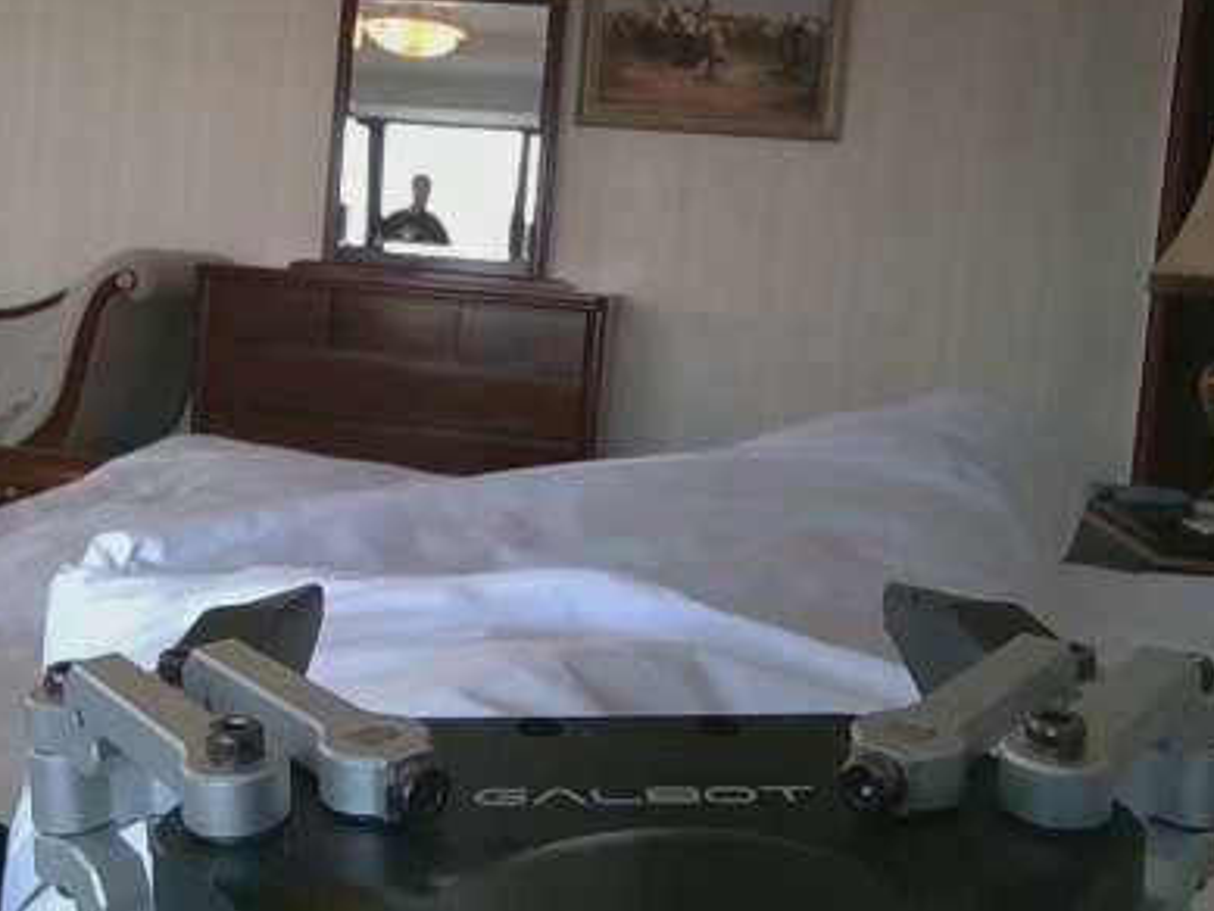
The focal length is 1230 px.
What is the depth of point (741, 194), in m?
3.697
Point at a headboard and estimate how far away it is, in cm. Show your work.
Pixel: (385, 366)
Edges: (197, 352), (601, 387)
Size in pixels = √((601 - 197)² + (387 - 352)²) = 406 px
Real size ≈ 113.2 cm
Distance from the camera = focal length × real size / size in pixels = 1230 × 113.2 / 406 = 342.9 cm
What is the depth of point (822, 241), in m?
3.670
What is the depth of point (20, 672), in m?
0.902
